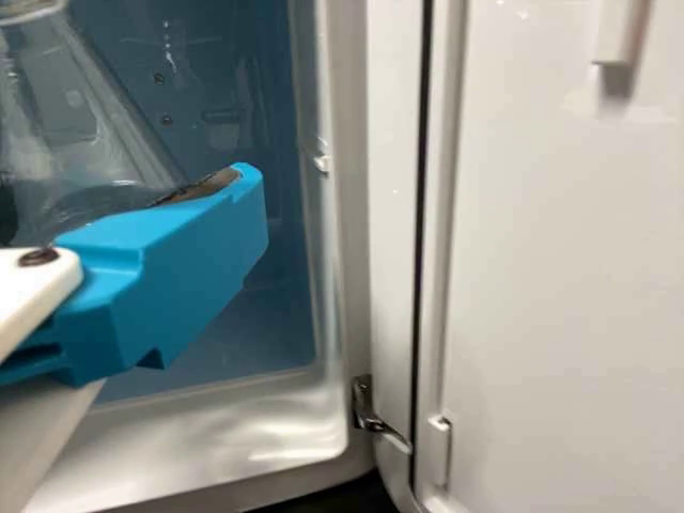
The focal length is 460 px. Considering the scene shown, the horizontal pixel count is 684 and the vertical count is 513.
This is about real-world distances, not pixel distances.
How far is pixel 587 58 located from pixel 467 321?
9.3cm

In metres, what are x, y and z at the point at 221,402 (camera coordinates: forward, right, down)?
(0.303, -0.075, 0.094)

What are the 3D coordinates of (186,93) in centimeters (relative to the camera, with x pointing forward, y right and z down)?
(35.9, -11.6, -12.6)

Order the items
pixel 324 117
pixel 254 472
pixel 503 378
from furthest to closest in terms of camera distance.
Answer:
pixel 254 472, pixel 324 117, pixel 503 378

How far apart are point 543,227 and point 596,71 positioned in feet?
0.138

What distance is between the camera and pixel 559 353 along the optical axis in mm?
141

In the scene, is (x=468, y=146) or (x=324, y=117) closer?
(x=468, y=146)

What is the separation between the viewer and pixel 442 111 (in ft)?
0.487

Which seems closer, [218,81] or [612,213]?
[612,213]

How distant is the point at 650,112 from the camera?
10.3 cm

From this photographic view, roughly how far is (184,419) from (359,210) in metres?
0.184

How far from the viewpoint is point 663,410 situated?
11.9cm

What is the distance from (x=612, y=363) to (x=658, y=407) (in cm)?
1.4

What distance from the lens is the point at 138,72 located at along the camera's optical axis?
0.347 meters

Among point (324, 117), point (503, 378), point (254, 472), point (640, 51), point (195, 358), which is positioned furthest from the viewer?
point (195, 358)

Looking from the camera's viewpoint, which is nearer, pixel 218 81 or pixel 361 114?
pixel 361 114

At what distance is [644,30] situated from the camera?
10.0 centimetres

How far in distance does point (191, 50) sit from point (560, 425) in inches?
13.30

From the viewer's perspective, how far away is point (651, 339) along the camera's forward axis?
117 millimetres

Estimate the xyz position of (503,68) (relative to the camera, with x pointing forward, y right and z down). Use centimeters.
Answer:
(13.0, 4.6, -5.2)

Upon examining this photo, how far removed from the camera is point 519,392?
0.522 ft

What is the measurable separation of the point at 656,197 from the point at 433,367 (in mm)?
108

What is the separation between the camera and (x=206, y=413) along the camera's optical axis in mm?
296
